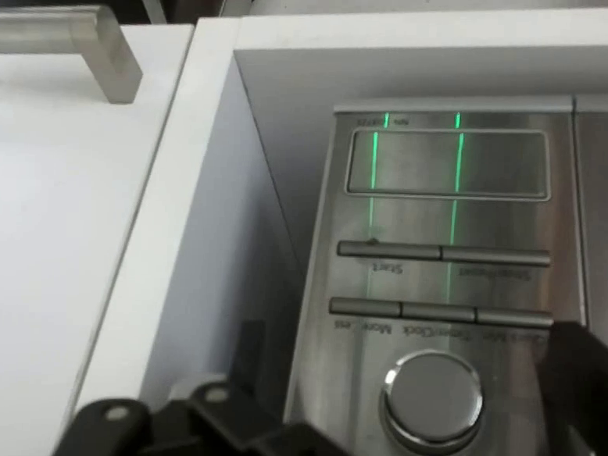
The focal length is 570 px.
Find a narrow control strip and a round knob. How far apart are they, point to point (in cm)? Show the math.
Narrow control strip: at (355, 248), depth ≈ 20.1 cm
Round knob: at (432, 391), depth ≈ 16.0 cm
Gap across the image ≈ 4.6 cm
Depth gap = 20.1 - 16.0 = 4.1 cm
Distance = √(gap across the image² + depth gap²) = √(4.6² + 4.1²) = 6.2 cm
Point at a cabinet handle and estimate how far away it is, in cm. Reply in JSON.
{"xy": [57, 30], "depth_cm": 20.7}
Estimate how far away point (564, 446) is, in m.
0.16
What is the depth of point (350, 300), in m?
0.19
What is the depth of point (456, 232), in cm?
19.8
